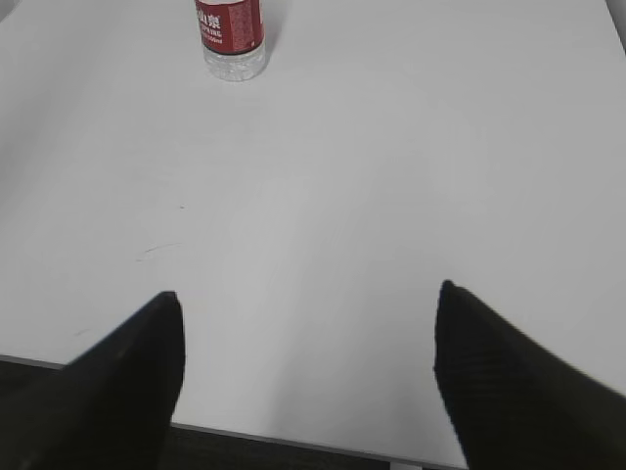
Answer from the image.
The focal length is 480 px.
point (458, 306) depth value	109 millimeters
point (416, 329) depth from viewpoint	355 millimeters
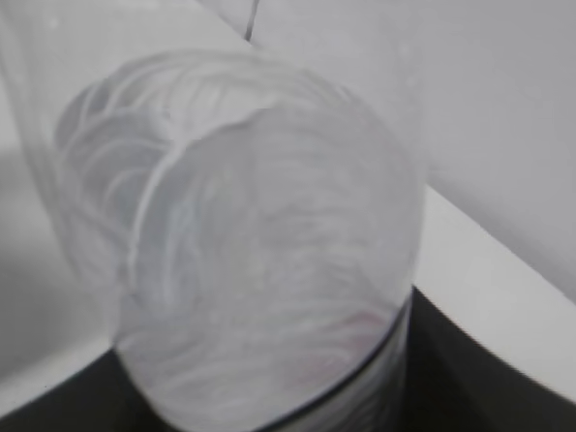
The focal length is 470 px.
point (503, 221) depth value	370 millimeters
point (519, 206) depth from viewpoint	356 millimeters
